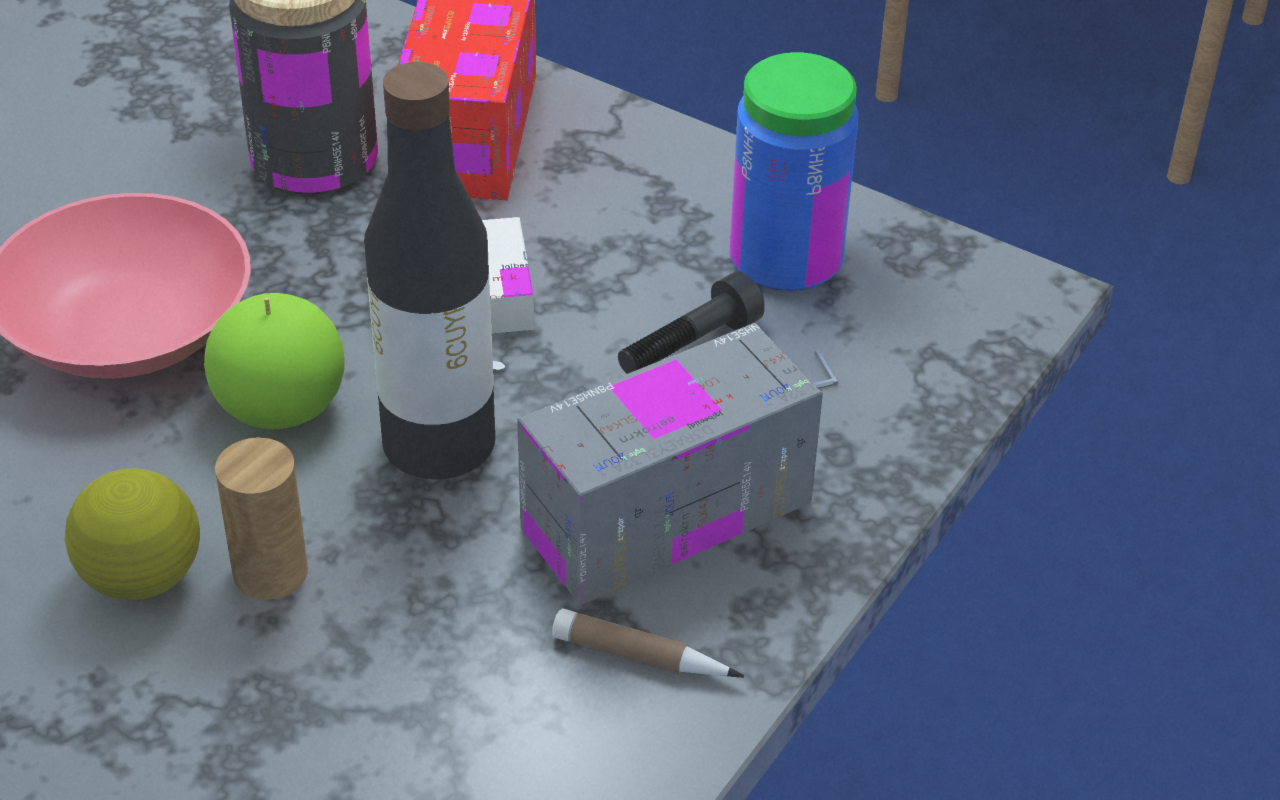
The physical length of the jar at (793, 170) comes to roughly 134 millimeters.
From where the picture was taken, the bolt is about 1213 millimeters away.
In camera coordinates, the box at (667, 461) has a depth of 1048 millimeters.
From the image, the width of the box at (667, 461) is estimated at 98 millimeters.
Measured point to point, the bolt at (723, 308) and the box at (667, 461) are 186 millimeters apart.
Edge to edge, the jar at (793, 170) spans 65 millimeters.
